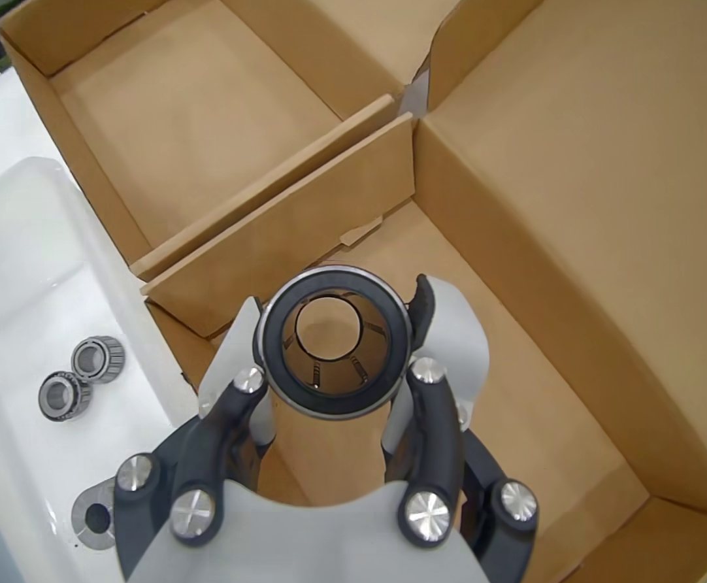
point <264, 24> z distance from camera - 27.8 cm.
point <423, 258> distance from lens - 24.8 cm.
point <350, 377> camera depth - 10.9 cm.
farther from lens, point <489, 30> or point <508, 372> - Point <508, 372>.
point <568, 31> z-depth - 16.1 cm.
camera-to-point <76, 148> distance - 23.2 cm.
